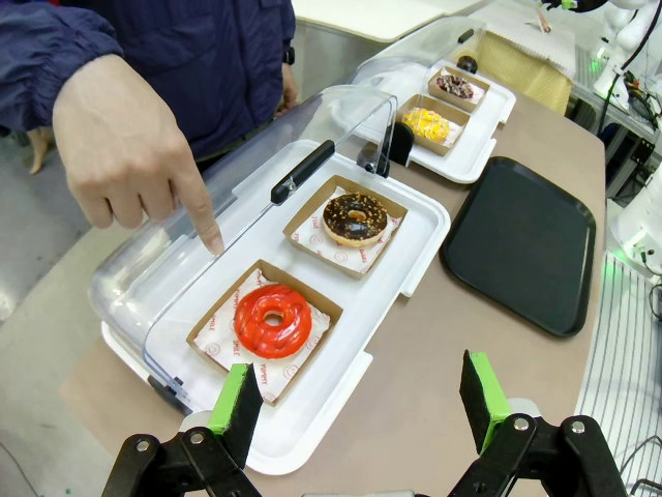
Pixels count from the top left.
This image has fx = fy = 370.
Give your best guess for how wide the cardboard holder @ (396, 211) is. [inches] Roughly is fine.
5 in.

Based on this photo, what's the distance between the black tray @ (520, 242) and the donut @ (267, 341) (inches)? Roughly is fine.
18 in.

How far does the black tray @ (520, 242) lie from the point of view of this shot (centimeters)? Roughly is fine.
58 cm.

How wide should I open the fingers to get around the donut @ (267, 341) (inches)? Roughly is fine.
3 in.

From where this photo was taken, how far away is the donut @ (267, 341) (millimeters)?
404 mm.

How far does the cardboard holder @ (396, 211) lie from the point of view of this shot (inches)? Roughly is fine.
22 in.

